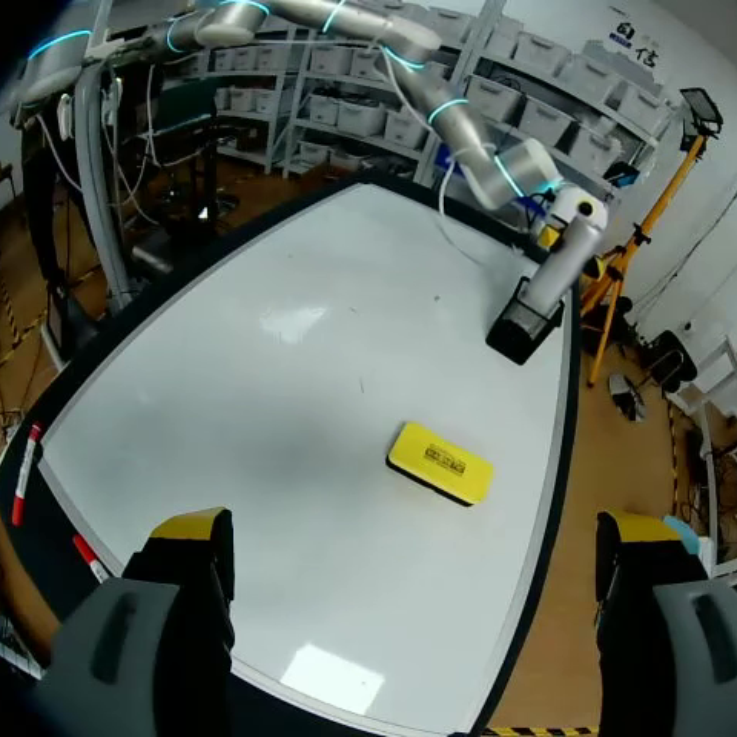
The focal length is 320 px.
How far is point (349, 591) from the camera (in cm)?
24.6
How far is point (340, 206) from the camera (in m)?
0.614
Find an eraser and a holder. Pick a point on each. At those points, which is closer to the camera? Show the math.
Eraser: pixel (441, 465), depth ≈ 32.0 cm
Holder: pixel (525, 326), depth ≈ 44.3 cm
Comparison: 32.0 < 44.3
Closer to the camera: eraser
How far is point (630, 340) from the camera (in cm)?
220.3
